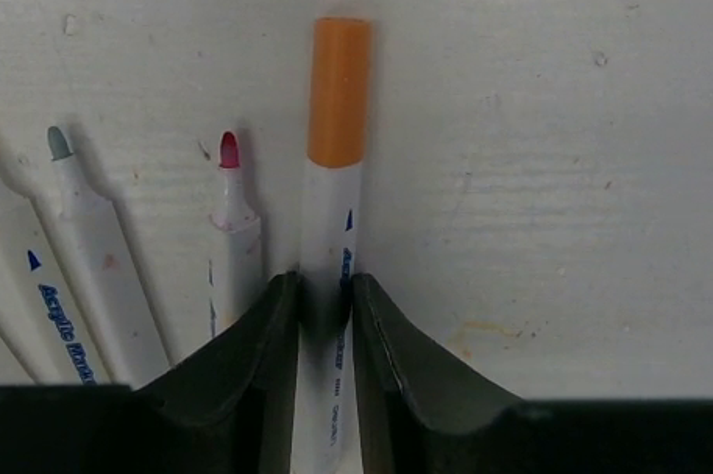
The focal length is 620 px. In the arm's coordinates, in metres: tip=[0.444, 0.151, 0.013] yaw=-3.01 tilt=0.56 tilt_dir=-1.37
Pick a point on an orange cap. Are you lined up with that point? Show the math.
Orange cap: pixel (342, 41)
Spot straight below the gripper: (323, 261)
Error right in the image ≈ 0.005 m
Error up in the image ≈ 0.054 m
Image right, in the arm's axes = (cos(yaw), sin(yaw)) = (cos(-3.01), sin(-3.01)) = (-0.991, -0.131)
Image up, in the arm's axes = (-sin(yaw), cos(yaw)) = (0.131, -0.991)
Move = error right × image right + error up × image up = 0.005 × (-0.991, -0.131) + 0.054 × (0.131, -0.991) = (0.002, -0.054) m
New position = tip + move = (0.444, 0.151) + (0.002, -0.054) = (0.446, 0.097) m
Distance to move = √(0.002² + (-0.054)²) = 0.054 m
Lined up (within 0.02 m)? 0.054 ≥ 0.02, so no
